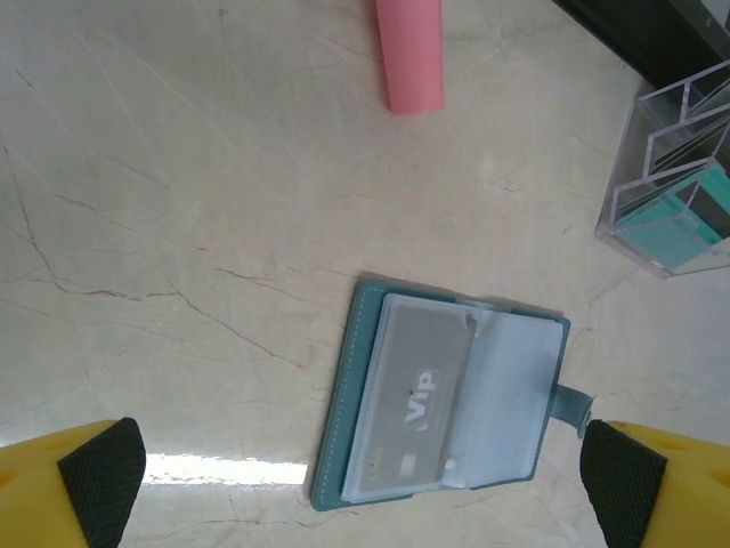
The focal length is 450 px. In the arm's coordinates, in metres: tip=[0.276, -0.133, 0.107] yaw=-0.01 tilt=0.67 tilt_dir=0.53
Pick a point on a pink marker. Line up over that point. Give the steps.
Pink marker: pixel (408, 23)
Going straight down, the gripper lands at: (224, 343)
Offset right in the picture ≈ 0.066 m
Offset up in the picture ≈ 0.119 m
Picture right, in the arm's axes = (cos(yaw), sin(yaw)) = (cos(-0.01), sin(-0.01)) = (1.000, -0.010)
Picture up, in the arm's axes = (-sin(yaw), cos(yaw)) = (0.010, 1.000)
Move = offset right × picture right + offset up × picture up = 0.066 × (1.000, -0.010) + 0.119 × (0.010, 1.000) = (0.067, 0.118) m
Target = tip + move = (0.276, -0.133) + (0.067, 0.118) = (0.343, -0.015) m
Length of the move = √(0.067² + 0.118²) = 0.136 m
Lined up already (within 0.02 m)? 0.136 ≥ 0.02, so no
